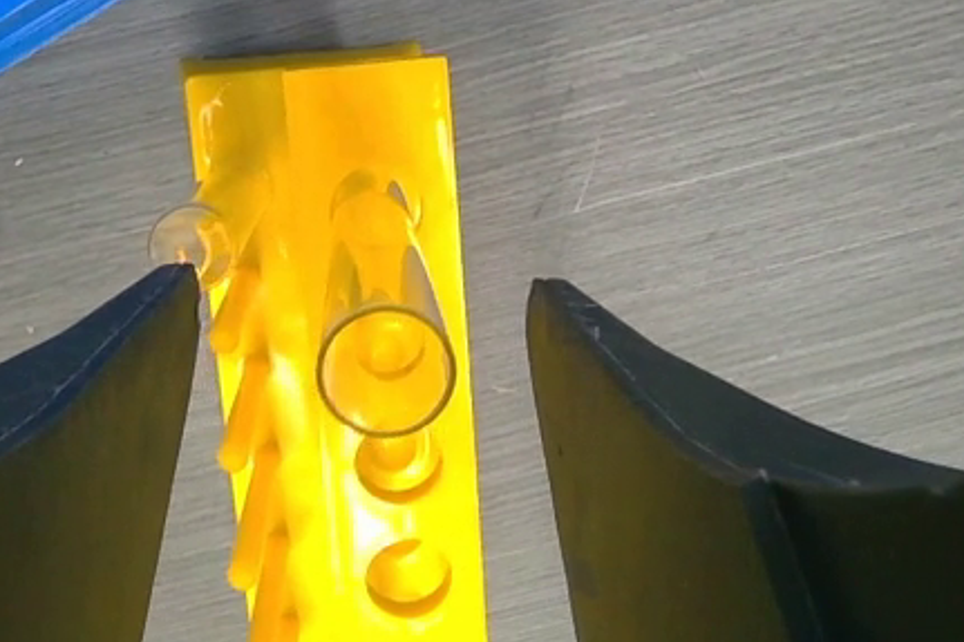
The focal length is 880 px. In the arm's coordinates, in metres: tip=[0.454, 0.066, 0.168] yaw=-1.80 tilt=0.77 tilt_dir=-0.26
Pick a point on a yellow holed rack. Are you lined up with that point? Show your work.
Yellow holed rack: at (323, 153)
Spot straight below the gripper: (356, 256)
Error right in the image ~ -0.008 m
Error up in the image ~ 0.021 m
Image right, in the arm's axes = (cos(yaw), sin(yaw)) = (cos(-1.80), sin(-1.80)) = (-0.227, -0.974)
Image up, in the arm's axes = (-sin(yaw), cos(yaw)) = (0.974, -0.227)
Move = error right * image right + error up * image up = -0.008 * (-0.227, -0.974) + 0.021 * (0.974, -0.227) = (0.022, 0.003) m
New position = tip + move = (0.454, 0.066) + (0.022, 0.003) = (0.476, 0.069) m
Length of the move = sqrt(0.022**2 + 0.003**2) = 0.022 m
Lined up (within 0.02 m)? 0.022 >= 0.02, so no
